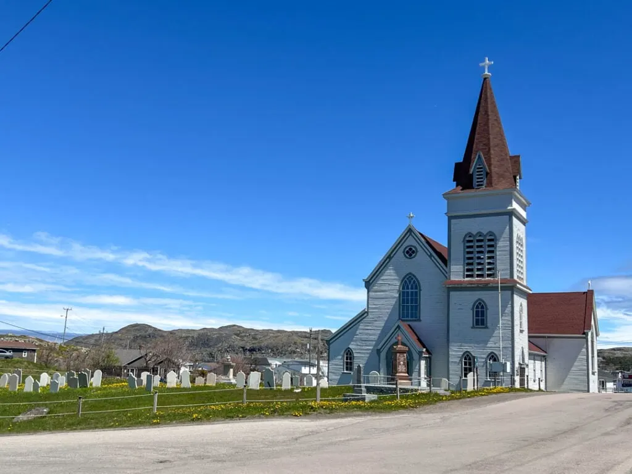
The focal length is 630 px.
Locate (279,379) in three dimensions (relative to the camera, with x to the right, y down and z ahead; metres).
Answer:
(-3.82, 14.80, 66.00)

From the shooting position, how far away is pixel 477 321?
1651 inches

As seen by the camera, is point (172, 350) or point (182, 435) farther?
point (172, 350)

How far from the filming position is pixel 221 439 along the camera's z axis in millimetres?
16141

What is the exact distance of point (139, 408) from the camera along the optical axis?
25.1 m

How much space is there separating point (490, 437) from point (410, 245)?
30639 millimetres

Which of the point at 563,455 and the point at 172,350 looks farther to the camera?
the point at 172,350

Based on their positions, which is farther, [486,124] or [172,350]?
[172,350]

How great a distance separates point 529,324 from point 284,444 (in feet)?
128

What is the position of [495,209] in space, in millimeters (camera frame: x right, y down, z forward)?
(12174, -1858, 42938)

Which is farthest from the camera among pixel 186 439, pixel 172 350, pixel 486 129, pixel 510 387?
pixel 172 350

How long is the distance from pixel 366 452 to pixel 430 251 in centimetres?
3226

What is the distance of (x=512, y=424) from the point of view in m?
18.1

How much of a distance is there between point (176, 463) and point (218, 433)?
4661 millimetres

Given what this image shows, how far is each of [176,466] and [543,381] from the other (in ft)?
134

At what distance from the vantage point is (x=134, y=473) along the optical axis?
1177 centimetres

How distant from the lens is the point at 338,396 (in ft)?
103

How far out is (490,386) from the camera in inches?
1599

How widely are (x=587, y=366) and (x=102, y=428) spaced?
3816 cm

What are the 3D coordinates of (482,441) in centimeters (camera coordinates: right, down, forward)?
(387, 476, 1475)

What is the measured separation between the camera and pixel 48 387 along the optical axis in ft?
133

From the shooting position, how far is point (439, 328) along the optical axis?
4359cm

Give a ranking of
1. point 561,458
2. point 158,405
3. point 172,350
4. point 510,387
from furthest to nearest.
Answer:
point 172,350 → point 510,387 → point 158,405 → point 561,458
